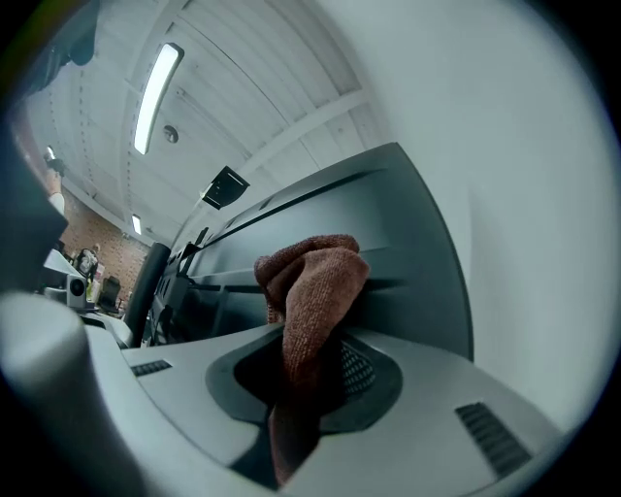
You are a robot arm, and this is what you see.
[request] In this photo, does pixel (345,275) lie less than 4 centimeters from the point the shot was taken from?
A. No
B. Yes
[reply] A
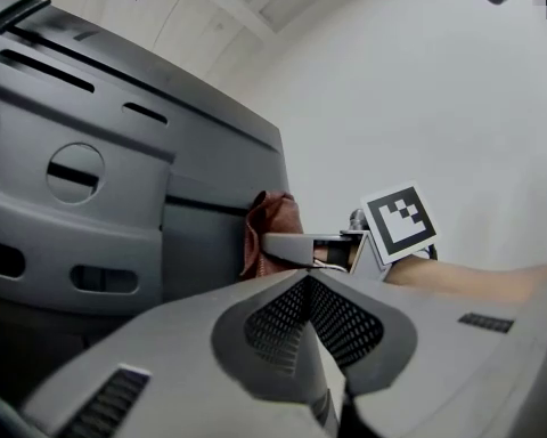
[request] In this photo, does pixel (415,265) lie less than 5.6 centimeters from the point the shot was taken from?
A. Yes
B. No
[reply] B
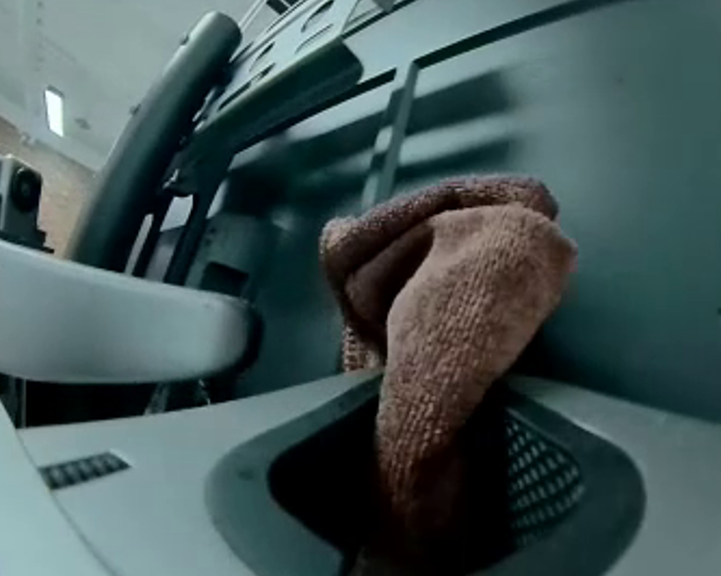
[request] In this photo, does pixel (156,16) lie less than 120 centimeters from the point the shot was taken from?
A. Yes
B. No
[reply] B
